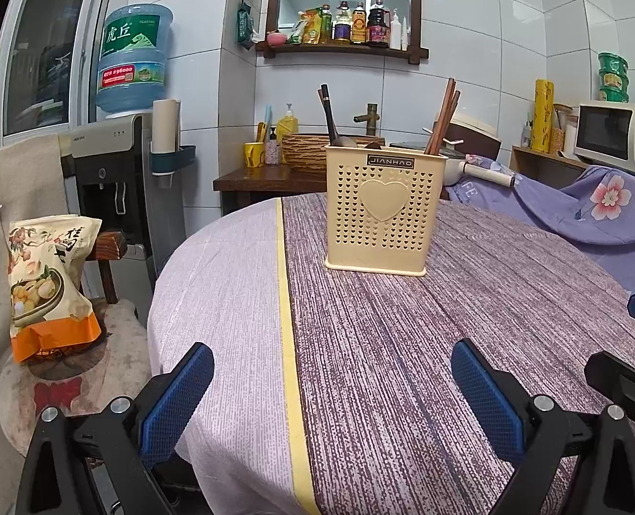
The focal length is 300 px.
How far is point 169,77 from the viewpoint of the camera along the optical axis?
0.856 metres

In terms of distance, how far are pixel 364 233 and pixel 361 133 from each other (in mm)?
1070

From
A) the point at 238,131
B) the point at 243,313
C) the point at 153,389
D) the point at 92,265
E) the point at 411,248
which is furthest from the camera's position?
the point at 238,131

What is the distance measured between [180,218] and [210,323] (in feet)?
3.039

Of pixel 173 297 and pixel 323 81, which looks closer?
pixel 173 297

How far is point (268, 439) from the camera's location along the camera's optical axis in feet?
0.541

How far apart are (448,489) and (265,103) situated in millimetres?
1456

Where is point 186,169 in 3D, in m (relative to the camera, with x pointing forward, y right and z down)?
(1.011, -0.499, -0.330)

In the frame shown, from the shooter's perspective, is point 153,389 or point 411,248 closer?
point 153,389

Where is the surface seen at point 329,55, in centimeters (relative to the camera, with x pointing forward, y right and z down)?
(112.6, 4.4, -92.4)

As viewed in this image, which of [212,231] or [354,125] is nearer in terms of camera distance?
[212,231]

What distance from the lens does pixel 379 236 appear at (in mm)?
356

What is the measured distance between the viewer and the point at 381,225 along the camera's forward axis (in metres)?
0.349

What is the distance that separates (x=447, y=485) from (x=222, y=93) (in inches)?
45.59

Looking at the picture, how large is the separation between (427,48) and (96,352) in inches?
61.18

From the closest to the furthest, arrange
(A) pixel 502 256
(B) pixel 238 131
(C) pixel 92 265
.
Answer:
(A) pixel 502 256 → (C) pixel 92 265 → (B) pixel 238 131

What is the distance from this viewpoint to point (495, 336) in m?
0.252

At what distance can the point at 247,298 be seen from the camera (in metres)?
0.316

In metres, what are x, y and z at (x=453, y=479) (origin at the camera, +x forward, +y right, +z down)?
(0.129, 0.081, 0.137)

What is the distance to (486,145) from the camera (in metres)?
1.006

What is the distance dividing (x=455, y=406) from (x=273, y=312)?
192 mm

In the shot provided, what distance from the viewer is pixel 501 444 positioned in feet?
0.198

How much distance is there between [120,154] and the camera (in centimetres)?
71.4
